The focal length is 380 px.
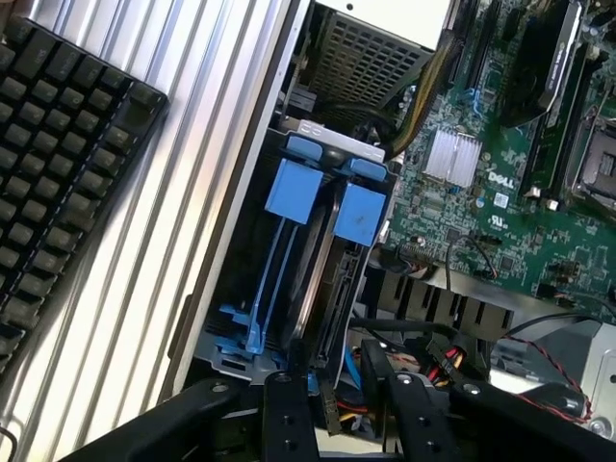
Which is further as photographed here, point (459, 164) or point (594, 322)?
point (459, 164)

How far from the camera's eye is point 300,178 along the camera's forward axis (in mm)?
181

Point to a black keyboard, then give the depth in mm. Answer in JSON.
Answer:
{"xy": [68, 163], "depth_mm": 282}

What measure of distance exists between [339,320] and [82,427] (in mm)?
272

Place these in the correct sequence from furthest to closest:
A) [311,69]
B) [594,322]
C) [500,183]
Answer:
[500,183] > [594,322] > [311,69]

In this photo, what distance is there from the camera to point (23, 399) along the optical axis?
31.2cm

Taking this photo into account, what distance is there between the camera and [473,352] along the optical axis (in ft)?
0.84

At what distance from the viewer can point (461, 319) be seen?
26.0 cm

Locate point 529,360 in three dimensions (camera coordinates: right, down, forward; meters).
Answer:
(0.185, 0.104, 0.312)

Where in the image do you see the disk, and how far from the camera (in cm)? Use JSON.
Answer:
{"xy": [311, 288], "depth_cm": 18.9}

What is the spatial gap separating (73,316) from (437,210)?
328 millimetres

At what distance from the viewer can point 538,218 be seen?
35.2cm

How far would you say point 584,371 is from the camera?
0.27m

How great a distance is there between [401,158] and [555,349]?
0.629ft

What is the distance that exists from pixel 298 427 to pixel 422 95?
23.3cm

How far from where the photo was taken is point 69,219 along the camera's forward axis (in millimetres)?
289

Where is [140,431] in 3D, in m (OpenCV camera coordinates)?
(-0.036, 0.042, 0.081)

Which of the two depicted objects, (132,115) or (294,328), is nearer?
(294,328)

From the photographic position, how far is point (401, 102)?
0.32 metres
